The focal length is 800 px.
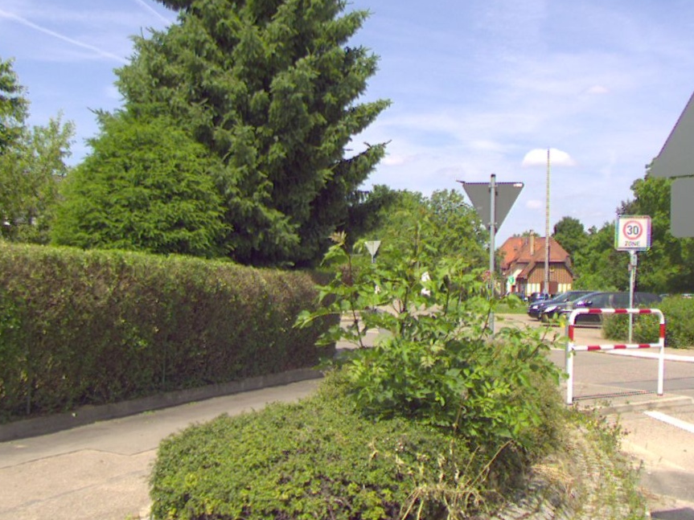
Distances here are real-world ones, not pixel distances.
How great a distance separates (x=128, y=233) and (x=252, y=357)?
7.85 ft

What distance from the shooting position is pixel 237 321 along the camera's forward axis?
1020 centimetres

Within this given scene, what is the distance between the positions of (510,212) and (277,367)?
3.88 m

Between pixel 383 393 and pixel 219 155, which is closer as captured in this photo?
pixel 383 393

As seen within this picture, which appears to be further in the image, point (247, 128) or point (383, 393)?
point (247, 128)

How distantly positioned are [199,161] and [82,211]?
70.7 inches

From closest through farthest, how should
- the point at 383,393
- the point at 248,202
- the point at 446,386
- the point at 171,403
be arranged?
the point at 446,386, the point at 383,393, the point at 171,403, the point at 248,202

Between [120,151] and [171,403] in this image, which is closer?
[171,403]

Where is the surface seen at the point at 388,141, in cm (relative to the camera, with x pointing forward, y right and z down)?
(1306, 63, -184)

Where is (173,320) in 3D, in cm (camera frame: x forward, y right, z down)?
(886, -198, 66)

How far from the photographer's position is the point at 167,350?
892 cm

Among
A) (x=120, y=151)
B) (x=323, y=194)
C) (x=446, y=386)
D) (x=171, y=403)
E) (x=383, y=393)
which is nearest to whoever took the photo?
(x=446, y=386)

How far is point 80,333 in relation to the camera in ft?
24.6

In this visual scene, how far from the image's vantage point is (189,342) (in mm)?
9118

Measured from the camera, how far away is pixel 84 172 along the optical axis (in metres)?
10.1

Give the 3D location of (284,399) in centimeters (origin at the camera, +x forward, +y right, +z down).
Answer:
(474, -38, 80)

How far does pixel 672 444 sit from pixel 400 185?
20.3 feet

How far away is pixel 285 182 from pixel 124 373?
4.61 m

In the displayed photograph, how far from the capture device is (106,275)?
311 inches

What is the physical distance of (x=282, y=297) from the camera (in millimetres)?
11269

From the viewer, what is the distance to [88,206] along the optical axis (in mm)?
9626

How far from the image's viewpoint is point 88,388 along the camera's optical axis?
8.02 metres

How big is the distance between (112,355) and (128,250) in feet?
5.97
